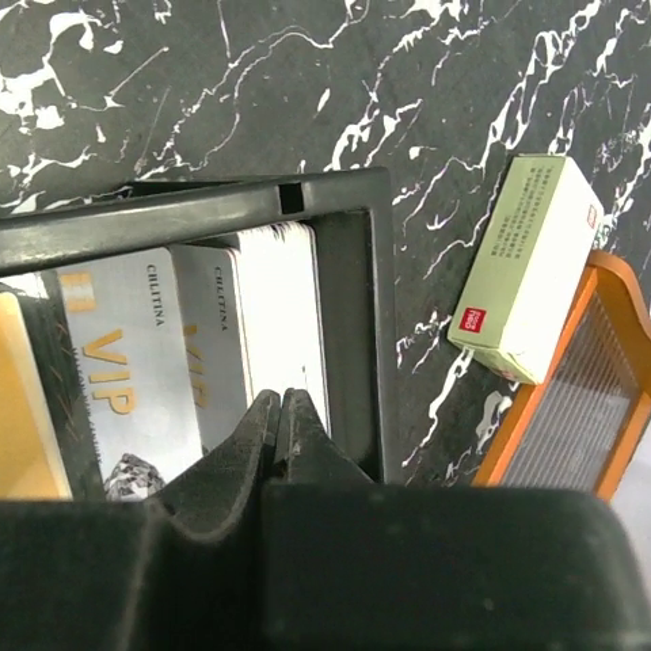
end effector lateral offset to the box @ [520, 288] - Right: 11.5 centimeters
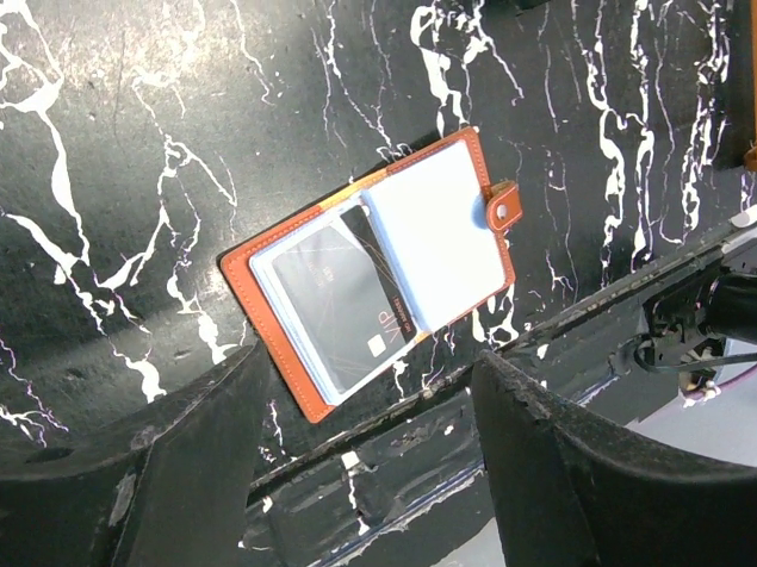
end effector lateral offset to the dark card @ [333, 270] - Left: 1.9 centimeters
